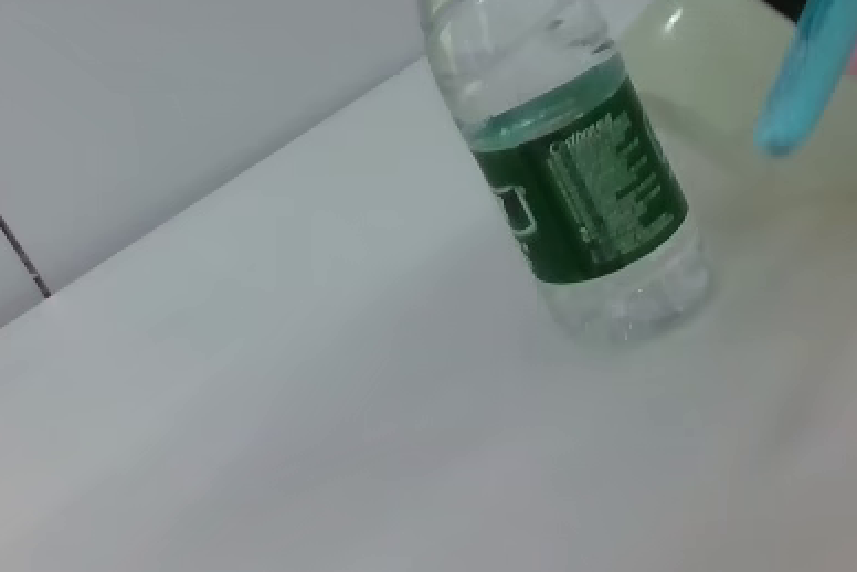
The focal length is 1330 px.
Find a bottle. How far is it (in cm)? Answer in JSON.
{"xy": [524, 60], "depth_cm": 42.6}
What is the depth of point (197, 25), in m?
0.891
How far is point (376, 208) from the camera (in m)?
0.709
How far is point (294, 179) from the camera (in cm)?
82.9
